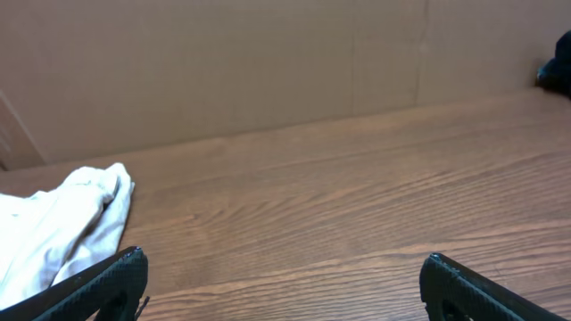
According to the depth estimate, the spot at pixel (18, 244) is 295 mm from the camera.
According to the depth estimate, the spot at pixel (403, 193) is 387 mm from the camera.
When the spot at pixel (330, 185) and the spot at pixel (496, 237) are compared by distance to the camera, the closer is the spot at pixel (496, 237).
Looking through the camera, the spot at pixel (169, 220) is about 390 mm away.
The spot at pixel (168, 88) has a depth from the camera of 561 mm.
